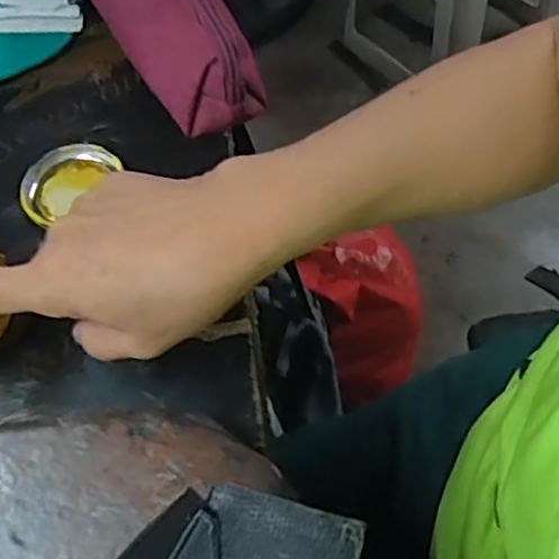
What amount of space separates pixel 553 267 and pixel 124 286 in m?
1.020

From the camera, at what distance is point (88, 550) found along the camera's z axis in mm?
329

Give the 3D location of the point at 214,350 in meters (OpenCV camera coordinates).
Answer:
(-0.034, 0.037, 0.388)

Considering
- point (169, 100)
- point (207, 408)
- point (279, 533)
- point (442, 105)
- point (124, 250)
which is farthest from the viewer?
point (169, 100)

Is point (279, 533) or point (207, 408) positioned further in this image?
point (207, 408)

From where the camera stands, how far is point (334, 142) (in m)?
0.327

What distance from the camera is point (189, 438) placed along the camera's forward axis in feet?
1.142

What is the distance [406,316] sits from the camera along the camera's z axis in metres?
1.025

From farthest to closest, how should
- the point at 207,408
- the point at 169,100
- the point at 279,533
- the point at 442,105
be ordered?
the point at 169,100 → the point at 207,408 → the point at 442,105 → the point at 279,533

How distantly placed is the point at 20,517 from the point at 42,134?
0.779ft

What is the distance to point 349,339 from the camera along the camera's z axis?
1.014 metres

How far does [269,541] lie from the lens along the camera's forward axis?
0.862 ft

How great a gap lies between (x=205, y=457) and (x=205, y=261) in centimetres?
9.7

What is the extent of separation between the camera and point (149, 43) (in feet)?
1.494

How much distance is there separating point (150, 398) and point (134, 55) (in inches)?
9.00

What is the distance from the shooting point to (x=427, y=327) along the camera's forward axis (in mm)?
1179

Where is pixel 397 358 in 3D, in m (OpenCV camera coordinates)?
(0.178, 0.116, 1.061)

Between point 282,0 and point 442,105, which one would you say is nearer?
point 442,105

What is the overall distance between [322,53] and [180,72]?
42.47 inches

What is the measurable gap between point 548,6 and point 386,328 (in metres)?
0.846

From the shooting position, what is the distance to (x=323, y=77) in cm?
135.9

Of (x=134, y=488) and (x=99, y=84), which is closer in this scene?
(x=134, y=488)

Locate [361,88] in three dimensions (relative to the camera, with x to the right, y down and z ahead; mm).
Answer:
(160, -373, 1338)
